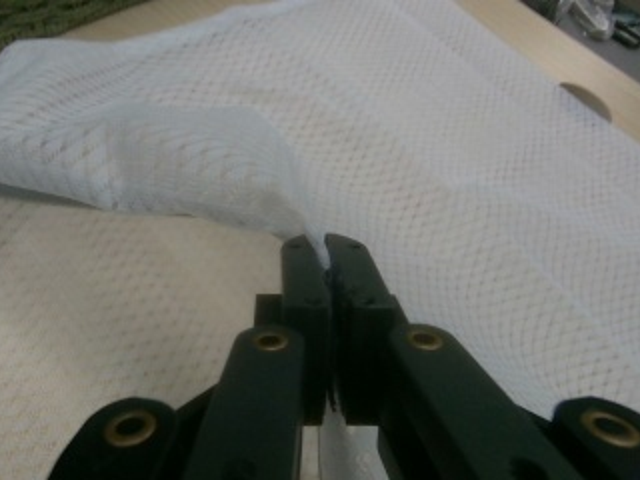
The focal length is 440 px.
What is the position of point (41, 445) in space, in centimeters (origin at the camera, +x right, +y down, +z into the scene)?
(-10.0, 7.4, 14.6)

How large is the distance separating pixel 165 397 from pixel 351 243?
0.344 feet

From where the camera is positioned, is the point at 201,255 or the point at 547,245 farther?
the point at 547,245

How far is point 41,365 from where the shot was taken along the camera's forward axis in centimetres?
15.8

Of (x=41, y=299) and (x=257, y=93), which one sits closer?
(x=41, y=299)

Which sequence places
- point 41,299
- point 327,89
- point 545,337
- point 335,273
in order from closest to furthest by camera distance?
point 335,273 → point 41,299 → point 545,337 → point 327,89

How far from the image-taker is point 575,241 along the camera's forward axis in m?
0.272

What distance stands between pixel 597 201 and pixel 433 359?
0.940 feet

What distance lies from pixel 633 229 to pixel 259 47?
0.267 meters

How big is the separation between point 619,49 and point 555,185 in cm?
195.3

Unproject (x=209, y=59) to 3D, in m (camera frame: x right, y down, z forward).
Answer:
(-0.069, -0.112, 0.262)

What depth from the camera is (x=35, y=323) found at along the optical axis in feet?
0.539

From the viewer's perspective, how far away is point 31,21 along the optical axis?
0.750 ft

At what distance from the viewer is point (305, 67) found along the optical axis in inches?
11.08

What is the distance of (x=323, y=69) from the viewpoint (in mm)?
286

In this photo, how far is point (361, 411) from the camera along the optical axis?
3.16 inches

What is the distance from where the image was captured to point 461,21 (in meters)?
0.364
